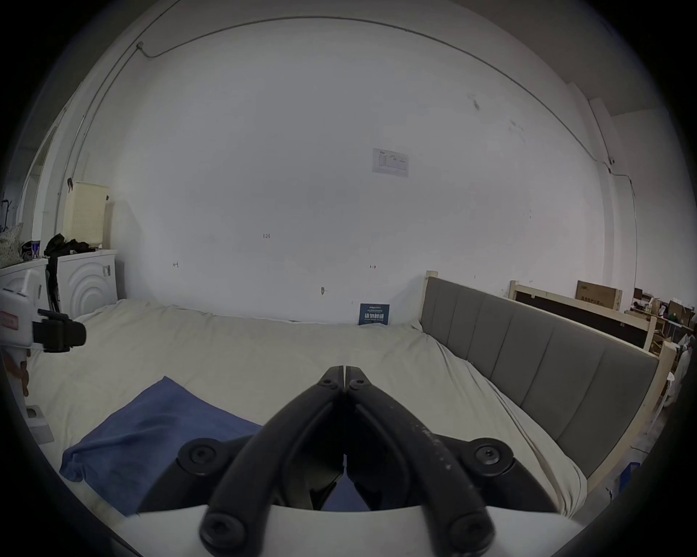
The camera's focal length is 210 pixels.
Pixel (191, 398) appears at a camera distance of 38 centimeters.
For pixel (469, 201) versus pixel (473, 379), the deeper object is pixel (469, 201).
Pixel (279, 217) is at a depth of 107 centimeters.
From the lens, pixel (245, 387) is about 50 centimeters away.
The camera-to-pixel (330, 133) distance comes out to 102 centimeters.
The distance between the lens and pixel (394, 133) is 106 centimeters.
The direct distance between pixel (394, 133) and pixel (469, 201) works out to 66 centimeters.
